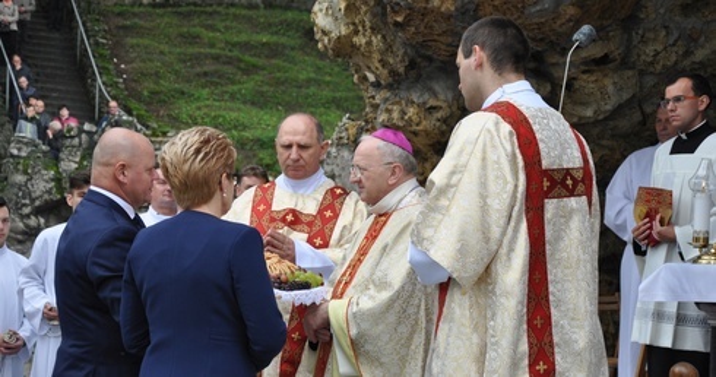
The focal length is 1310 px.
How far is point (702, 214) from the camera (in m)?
7.469
